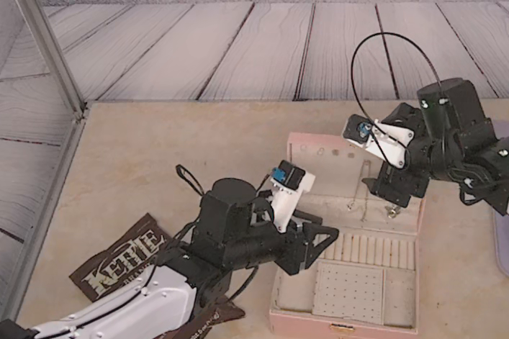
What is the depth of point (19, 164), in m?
1.03
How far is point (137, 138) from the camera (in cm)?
119.4
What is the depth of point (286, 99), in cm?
126.9
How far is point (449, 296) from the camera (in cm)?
93.2
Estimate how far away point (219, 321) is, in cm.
87.5
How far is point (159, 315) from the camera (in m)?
0.57
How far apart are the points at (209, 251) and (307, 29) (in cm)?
59.4
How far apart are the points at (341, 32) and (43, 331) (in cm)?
82.4
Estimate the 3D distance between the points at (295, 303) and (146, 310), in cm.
36.9
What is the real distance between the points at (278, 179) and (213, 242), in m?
0.12
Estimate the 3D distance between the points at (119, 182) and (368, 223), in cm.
51.7
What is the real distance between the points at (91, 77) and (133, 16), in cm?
20.9
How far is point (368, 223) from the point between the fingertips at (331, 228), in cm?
13.5
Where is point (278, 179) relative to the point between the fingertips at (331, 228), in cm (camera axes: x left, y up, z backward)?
7.5, 8.0, 8.9
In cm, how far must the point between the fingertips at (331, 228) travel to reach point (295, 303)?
15.1
